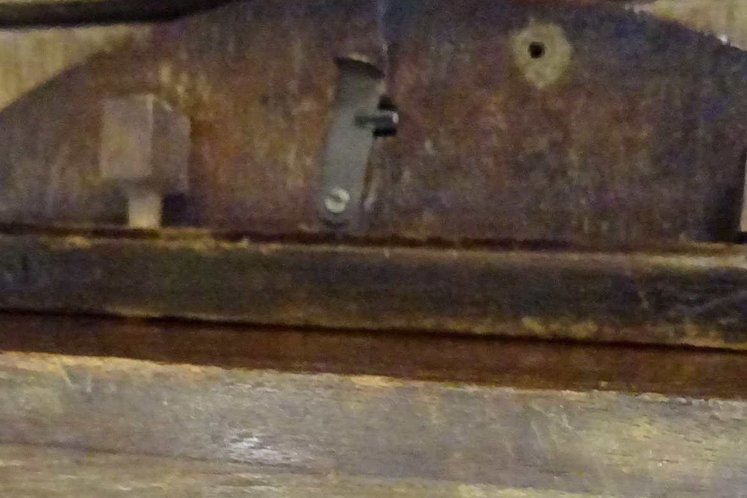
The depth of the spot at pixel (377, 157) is 41.5 cm.
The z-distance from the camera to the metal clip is 41.6 cm.
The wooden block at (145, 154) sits 39.7 cm from the camera.
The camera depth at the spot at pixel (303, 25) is 42.4 cm.
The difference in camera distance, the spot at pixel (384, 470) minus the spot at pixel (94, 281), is -11.6 cm.
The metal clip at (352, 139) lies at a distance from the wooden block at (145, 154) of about 6.2 cm.
